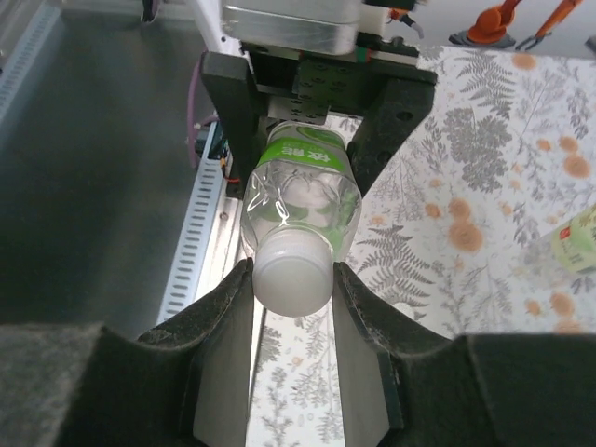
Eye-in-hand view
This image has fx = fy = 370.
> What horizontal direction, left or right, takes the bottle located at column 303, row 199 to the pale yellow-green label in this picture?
Right
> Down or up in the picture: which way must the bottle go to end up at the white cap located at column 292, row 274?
Down
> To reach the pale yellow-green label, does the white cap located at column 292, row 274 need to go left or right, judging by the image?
Right
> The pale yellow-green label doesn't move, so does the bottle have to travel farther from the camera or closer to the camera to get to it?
Farther
